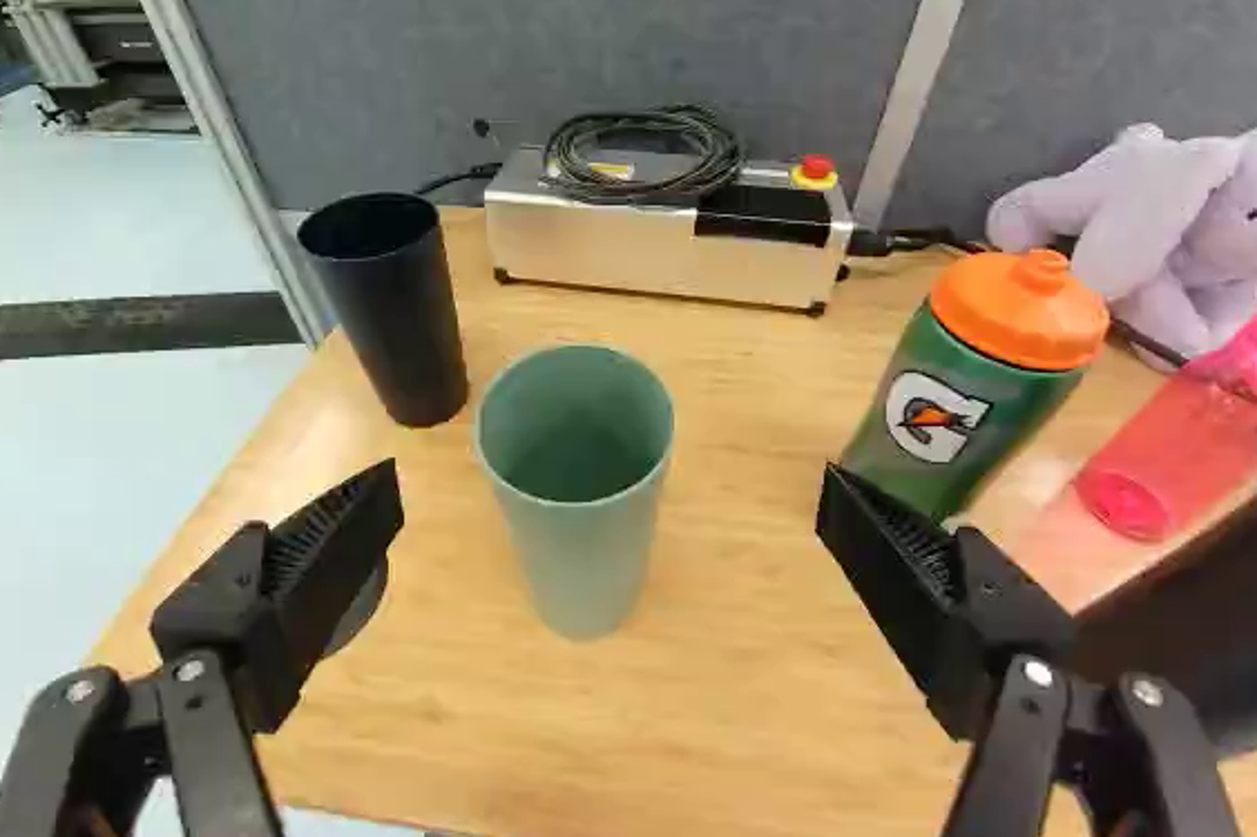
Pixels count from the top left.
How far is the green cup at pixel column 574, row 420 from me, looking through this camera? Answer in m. 0.292
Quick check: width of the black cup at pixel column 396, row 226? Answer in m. 0.075
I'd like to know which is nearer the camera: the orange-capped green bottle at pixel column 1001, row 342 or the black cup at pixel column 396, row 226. orange-capped green bottle
